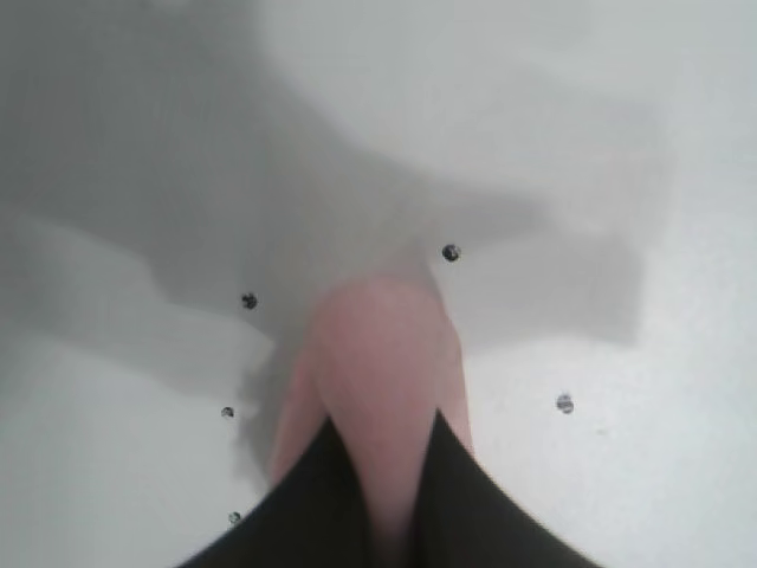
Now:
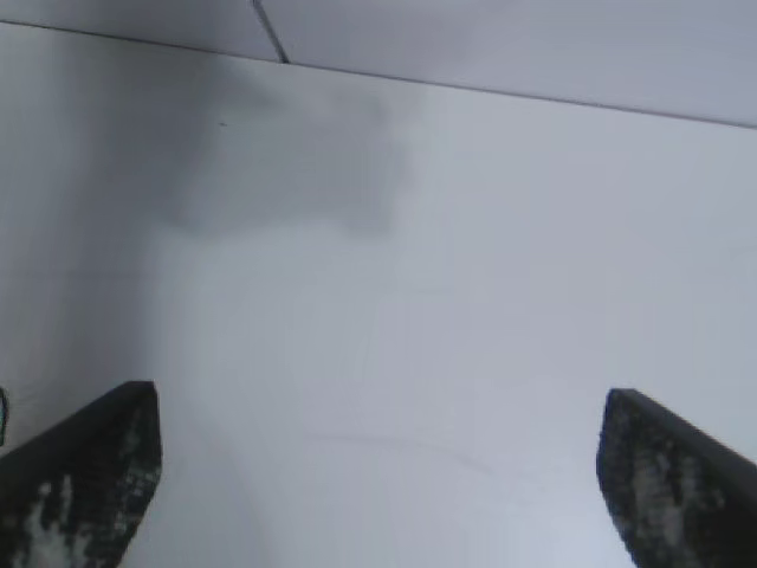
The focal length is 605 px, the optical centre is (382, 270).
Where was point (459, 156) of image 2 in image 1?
out of view
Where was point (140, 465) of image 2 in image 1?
on the gripper
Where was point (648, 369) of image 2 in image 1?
out of view
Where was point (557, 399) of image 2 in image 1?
out of view
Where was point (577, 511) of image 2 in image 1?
out of view
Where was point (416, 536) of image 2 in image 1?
[314, 83]
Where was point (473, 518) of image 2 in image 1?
[435, 26]
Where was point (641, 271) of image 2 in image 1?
out of view
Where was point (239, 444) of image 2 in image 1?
out of view
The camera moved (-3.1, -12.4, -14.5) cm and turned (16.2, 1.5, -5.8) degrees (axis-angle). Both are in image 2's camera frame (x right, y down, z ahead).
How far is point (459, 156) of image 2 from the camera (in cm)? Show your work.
Same point in image 1: out of view, so can't triangulate
Estimated depth ≈ 28.8 cm
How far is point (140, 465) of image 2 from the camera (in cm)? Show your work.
Same point in image 1: it moves with the camera, so can't triangulate
Estimated depth ≈ 11.1 cm
